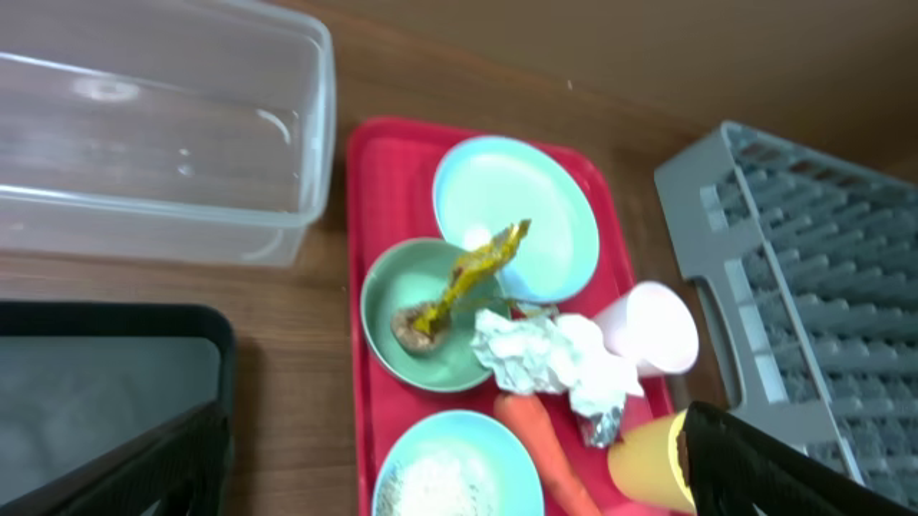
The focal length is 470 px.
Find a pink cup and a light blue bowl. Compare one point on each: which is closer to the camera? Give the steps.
Pink cup: pixel (646, 321), depth ≈ 37.8 cm
Light blue bowl: pixel (502, 185), depth ≈ 49.0 cm
Depths: 37.8 < 49.0
Answer: pink cup
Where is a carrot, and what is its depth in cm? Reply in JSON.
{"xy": [521, 413], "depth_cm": 35.0}
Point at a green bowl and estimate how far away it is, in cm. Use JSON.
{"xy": [409, 273], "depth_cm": 38.6}
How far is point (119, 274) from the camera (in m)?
0.320
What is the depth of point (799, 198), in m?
0.620
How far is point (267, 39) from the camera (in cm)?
36.1
